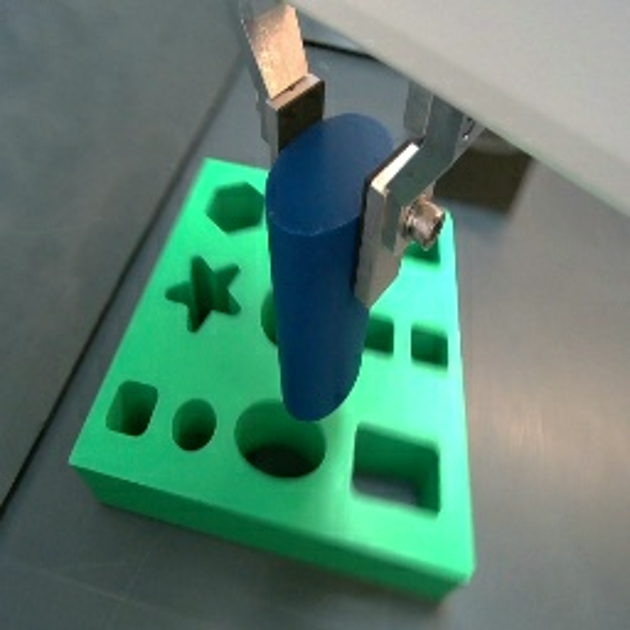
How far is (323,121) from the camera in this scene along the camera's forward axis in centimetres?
14.2

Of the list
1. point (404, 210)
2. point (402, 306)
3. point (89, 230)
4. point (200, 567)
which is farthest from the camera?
point (89, 230)

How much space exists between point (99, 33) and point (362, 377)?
0.351m

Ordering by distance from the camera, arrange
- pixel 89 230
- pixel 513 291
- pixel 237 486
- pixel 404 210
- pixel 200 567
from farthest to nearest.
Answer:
1. pixel 513 291
2. pixel 89 230
3. pixel 200 567
4. pixel 237 486
5. pixel 404 210

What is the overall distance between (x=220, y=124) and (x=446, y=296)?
32.8 cm

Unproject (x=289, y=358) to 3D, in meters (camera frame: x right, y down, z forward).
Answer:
(-0.008, 0.013, 0.165)

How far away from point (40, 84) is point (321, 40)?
1.349 ft

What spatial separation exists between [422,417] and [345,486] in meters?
0.062

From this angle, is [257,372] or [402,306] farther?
[402,306]

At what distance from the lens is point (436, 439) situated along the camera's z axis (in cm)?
23.9

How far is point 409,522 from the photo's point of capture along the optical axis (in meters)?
0.214

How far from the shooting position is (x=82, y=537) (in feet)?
0.800

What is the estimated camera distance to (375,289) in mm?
133

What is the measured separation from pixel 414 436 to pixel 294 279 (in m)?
0.145

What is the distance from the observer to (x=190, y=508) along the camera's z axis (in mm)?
221

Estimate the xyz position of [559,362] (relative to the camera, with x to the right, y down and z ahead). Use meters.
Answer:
(0.221, 0.030, 0.334)

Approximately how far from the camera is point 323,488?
8.65 inches

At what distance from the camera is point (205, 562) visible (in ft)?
0.793

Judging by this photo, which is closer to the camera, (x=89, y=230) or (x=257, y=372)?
(x=257, y=372)

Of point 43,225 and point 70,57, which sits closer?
point 43,225

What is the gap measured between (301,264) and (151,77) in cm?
38.4

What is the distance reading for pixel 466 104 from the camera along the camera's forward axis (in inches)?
2.72

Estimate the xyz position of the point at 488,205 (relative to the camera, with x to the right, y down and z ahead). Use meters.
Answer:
(0.200, -0.093, 0.424)
